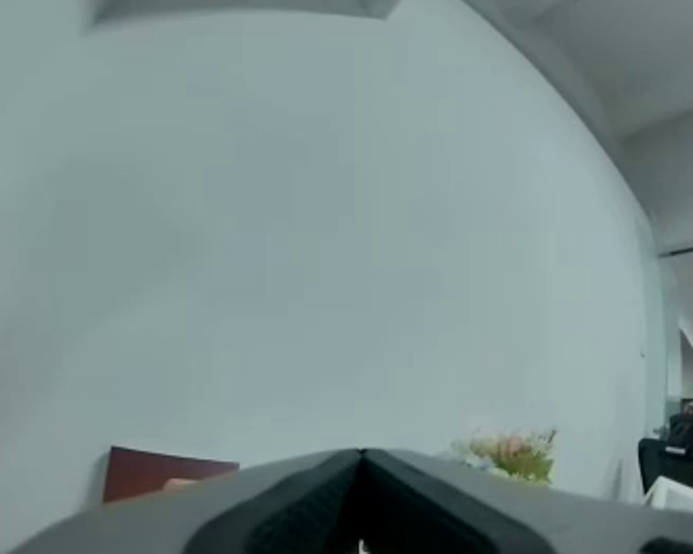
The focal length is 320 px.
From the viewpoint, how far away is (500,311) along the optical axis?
0.670 m

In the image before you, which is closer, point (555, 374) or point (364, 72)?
point (364, 72)

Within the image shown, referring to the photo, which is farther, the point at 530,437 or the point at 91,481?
the point at 530,437

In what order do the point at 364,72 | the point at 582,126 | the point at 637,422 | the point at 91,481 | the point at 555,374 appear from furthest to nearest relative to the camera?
the point at 582,126 > the point at 637,422 > the point at 555,374 > the point at 364,72 > the point at 91,481

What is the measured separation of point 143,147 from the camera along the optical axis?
0.395 meters

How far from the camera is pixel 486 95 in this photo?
2.804 feet

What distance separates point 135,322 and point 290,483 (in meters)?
0.367

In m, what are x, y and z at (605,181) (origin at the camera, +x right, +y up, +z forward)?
(1.330, 0.516, 1.331)

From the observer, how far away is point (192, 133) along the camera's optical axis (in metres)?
0.432

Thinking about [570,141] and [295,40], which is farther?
[570,141]

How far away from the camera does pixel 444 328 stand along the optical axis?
0.578 m

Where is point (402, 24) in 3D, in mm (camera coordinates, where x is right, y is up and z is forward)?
(146, 697, 740)

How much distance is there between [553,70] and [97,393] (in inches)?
107.10

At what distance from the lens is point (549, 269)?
817 mm

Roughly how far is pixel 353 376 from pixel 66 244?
44.1 centimetres

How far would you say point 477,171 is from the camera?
734 millimetres

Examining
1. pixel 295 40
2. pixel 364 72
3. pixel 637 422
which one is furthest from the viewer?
pixel 637 422

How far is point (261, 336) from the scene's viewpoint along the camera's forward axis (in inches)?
16.65

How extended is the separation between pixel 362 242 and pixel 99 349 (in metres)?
0.412

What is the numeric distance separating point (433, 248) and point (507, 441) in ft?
1.281

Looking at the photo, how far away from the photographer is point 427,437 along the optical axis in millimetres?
512

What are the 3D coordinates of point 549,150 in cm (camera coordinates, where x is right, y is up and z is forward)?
(73.4, 47.6, 100.2)

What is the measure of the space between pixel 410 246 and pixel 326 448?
37.5cm
